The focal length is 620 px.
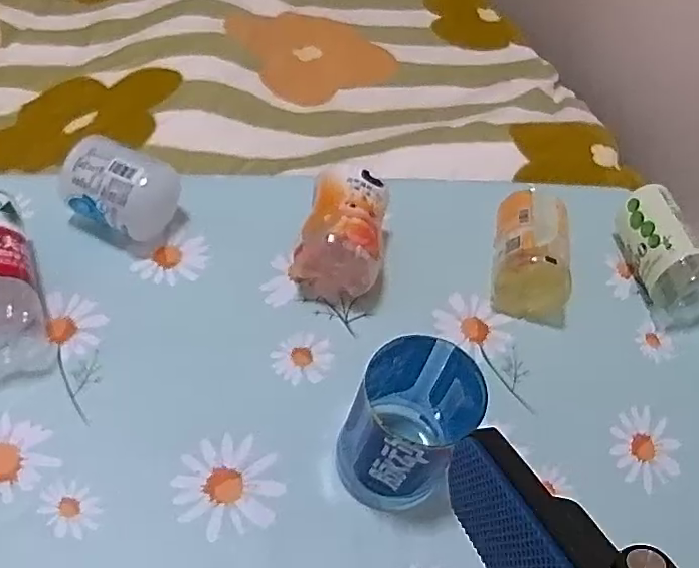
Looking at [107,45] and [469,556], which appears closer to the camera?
[469,556]

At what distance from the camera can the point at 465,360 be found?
32.5 cm

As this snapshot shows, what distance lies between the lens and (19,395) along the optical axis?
34.7 centimetres

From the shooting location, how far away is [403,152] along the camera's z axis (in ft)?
2.435

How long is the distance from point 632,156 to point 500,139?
1.597 feet

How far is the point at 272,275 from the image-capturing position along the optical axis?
17.67 inches

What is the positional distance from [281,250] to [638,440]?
1.001 ft

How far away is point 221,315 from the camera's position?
1.372ft

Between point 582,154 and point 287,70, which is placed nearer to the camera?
point 582,154

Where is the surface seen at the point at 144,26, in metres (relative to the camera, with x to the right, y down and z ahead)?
(-0.342, -0.453, 0.973)

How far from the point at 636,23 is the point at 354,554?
1.080 meters

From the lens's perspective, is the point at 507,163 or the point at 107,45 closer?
the point at 507,163

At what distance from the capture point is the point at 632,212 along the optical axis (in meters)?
0.503

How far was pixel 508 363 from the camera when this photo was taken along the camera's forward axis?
1.422 feet

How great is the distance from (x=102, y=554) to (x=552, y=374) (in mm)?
321

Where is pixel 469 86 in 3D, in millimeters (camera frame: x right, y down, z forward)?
(211, -320, 990)

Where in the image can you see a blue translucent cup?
(409, 423)

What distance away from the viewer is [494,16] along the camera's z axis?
1.160 meters
